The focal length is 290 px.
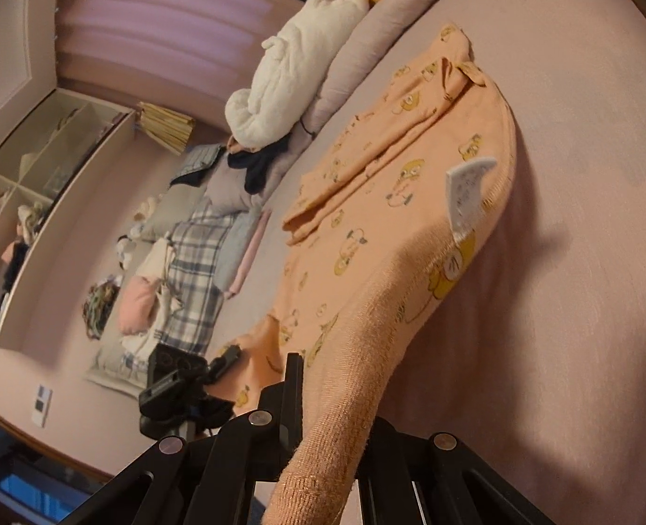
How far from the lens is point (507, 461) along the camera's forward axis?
0.063m

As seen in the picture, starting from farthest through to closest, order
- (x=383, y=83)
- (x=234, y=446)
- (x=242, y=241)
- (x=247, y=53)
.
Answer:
(x=247, y=53), (x=242, y=241), (x=383, y=83), (x=234, y=446)

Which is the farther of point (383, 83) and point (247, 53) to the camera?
point (247, 53)

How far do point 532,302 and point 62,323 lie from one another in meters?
1.681

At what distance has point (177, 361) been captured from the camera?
32.5 cm

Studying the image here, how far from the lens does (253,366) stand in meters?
0.264

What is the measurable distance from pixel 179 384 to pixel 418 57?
0.463 metres

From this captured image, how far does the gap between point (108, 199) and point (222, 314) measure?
1210 mm

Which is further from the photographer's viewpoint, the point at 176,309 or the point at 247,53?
the point at 247,53

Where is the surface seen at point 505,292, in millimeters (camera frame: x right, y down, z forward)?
(73, 10, 99)

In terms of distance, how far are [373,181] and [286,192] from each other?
1.562 feet

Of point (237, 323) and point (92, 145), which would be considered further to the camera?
point (92, 145)

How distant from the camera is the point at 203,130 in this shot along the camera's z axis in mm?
1544

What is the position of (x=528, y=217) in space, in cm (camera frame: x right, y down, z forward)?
(8.8, -2.1, 10.0)

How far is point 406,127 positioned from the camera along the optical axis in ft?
0.760

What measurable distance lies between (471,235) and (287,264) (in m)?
0.310

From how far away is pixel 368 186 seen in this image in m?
0.269

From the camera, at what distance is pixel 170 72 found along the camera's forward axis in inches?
46.99

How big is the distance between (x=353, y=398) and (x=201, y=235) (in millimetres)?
1068

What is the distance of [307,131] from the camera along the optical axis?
27.65 inches

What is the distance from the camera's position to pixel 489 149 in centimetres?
13.5

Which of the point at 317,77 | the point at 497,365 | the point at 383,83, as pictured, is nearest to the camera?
the point at 497,365

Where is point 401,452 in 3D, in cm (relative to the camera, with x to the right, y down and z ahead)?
(2.1, 4.8, 6.1)
